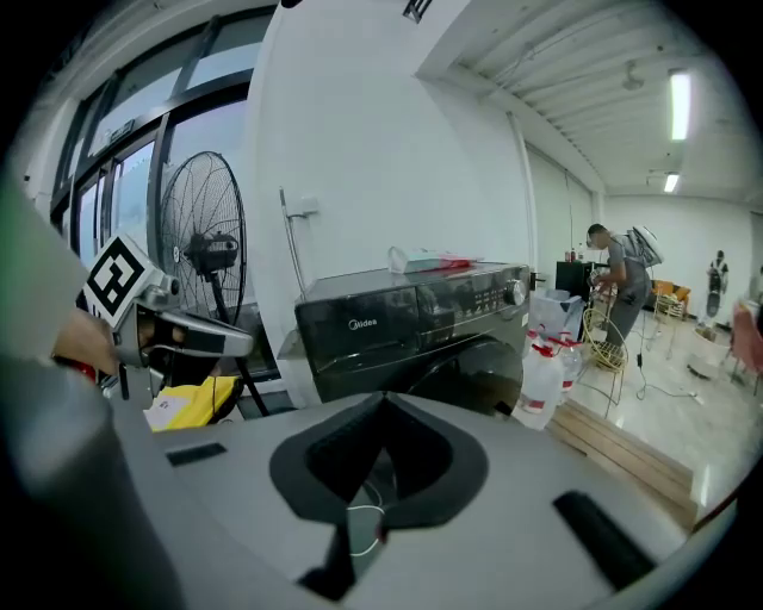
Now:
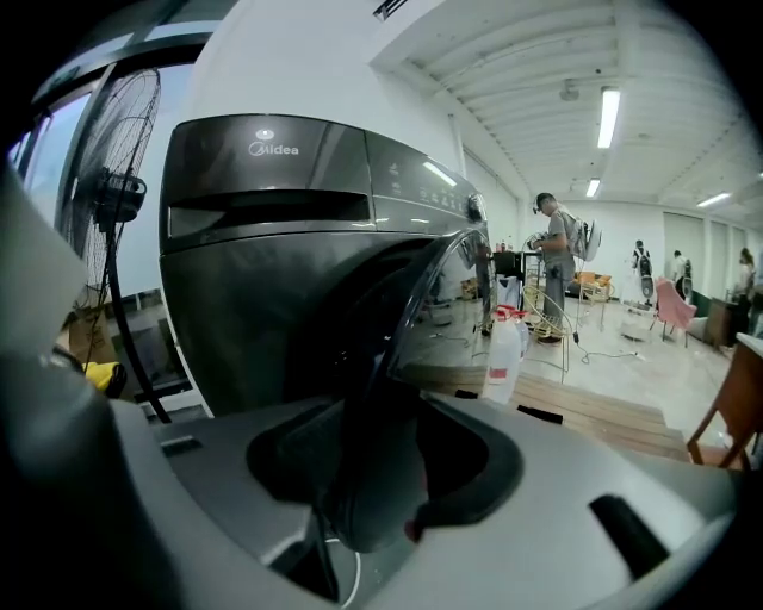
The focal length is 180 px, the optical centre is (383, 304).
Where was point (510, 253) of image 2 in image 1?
[580, 263]
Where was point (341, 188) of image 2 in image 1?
[402, 337]
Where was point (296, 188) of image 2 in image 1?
[377, 344]
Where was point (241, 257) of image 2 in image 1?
[354, 378]
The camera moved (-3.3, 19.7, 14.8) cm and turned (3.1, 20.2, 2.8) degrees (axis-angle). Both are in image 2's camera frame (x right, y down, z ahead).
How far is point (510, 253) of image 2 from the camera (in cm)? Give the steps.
Same point in image 1: (580, 263)
Lens distortion: too large to triangulate
Depth ≈ 198.5 cm
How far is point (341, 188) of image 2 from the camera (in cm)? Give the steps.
Same point in image 1: (402, 337)
Lens distortion: too large to triangulate
Depth ≈ 16.4 cm
